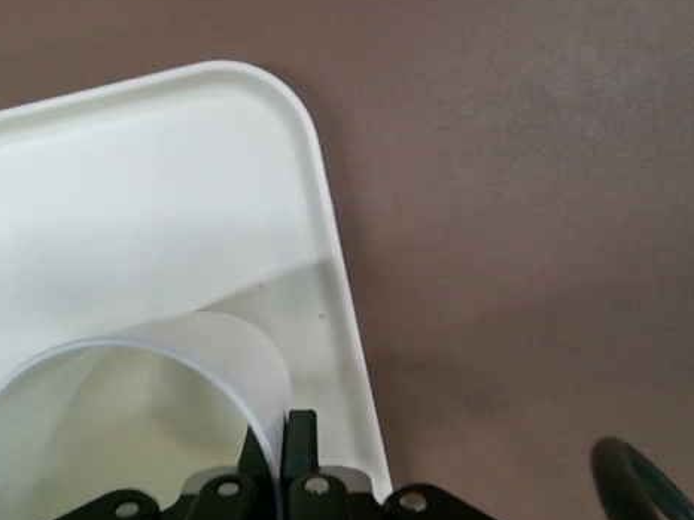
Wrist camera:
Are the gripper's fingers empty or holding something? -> They are holding the rim of a white cup.
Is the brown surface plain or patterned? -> It is plain brown, with no obvious pattern.
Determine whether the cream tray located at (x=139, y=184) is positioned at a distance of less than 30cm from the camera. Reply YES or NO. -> YES
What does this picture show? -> A black gripper holds the rim of a white cup over a white tray with rounded corners, on a brown surface.
